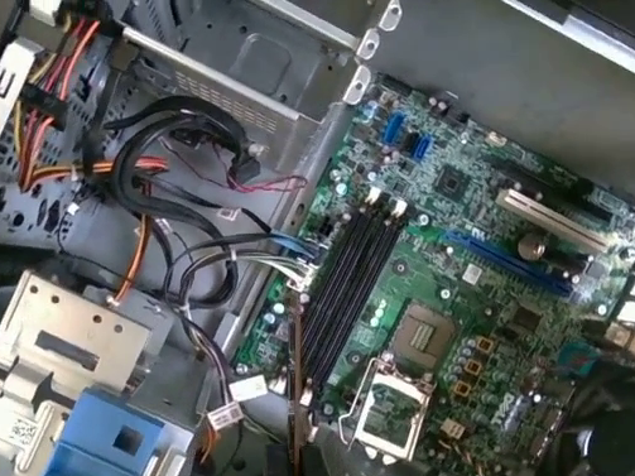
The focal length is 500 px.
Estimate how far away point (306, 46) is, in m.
0.364
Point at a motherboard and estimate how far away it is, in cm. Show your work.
Location: (474, 259)
Endpoints: (363, 445), (523, 148)
Size in pixels = sqrt((523 - 363)^2 + (445 - 148)^2) = 337 px
Physical size ≈ 24.6 cm
Depth = focal length * physical size / size in pixels = 500 * 24.6 / 337 = 36.5 cm
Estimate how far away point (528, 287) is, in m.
0.374
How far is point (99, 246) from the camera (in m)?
0.371
